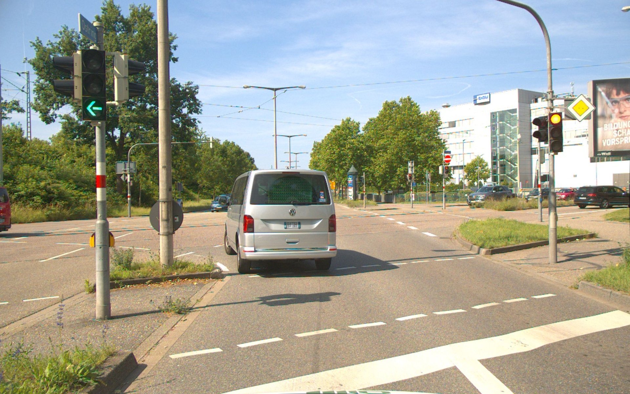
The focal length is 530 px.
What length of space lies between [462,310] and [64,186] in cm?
3616

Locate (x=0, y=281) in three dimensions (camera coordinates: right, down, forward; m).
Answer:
(-6.17, 1.60, 10.23)

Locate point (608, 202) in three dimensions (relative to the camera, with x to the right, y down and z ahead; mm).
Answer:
(18728, 528, 34416)

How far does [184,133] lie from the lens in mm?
61913

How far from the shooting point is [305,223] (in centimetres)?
970

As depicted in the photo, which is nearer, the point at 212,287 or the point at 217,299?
the point at 217,299

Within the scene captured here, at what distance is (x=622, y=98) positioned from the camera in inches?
803

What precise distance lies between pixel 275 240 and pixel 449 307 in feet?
11.3

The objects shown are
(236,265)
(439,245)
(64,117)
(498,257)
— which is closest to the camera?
(236,265)

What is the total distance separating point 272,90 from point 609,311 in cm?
4026

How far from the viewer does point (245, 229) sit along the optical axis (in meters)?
9.47

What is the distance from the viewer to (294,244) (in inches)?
374

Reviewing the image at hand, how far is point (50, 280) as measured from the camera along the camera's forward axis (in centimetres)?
1009

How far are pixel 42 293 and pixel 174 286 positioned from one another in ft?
6.94

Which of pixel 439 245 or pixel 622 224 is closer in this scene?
pixel 439 245

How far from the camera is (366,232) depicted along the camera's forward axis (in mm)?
20251

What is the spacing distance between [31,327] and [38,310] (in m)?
1.01

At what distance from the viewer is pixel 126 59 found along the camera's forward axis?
6.48 meters

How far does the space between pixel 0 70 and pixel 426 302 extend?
36.1 metres

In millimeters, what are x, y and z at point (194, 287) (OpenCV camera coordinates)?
(-2083, 1487, 8795)

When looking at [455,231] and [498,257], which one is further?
[455,231]

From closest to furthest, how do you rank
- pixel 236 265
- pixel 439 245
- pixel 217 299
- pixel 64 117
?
pixel 217 299 < pixel 236 265 < pixel 439 245 < pixel 64 117

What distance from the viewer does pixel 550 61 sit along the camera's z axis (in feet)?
37.5
